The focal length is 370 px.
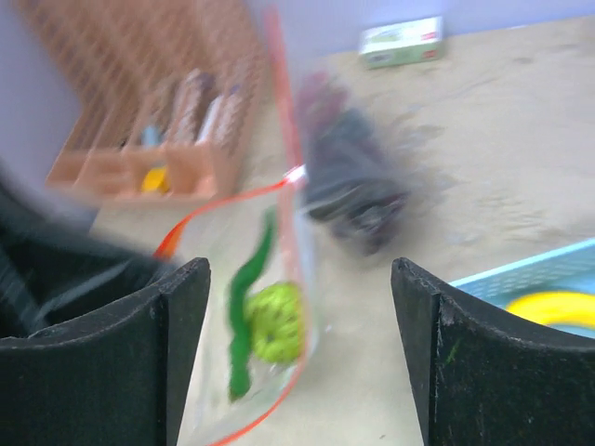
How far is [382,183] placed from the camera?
1.234ft

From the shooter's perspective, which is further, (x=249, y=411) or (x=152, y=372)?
(x=249, y=411)

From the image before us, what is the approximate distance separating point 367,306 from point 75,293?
1.042 ft

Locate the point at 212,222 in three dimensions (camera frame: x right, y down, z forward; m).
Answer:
(-0.059, -0.003, 0.236)

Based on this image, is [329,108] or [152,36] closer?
[329,108]

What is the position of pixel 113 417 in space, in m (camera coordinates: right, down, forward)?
(-0.039, 0.039, 0.074)

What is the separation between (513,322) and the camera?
8.2cm

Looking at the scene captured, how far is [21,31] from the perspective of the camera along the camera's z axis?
0.594 meters

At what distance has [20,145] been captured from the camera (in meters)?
0.595

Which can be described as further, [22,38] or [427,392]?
[22,38]

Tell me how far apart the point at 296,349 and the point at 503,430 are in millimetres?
275

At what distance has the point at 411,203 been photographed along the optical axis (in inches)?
18.57

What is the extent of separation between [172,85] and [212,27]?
19.4 cm

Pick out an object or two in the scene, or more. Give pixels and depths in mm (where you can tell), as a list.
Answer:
- round green fruit (277, 323): 329 mm
- long green pepper (239, 321)

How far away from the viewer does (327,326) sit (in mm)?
442

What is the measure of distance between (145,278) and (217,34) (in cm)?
45.1

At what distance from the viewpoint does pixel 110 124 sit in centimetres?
64.9

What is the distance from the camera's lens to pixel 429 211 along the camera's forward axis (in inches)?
18.06
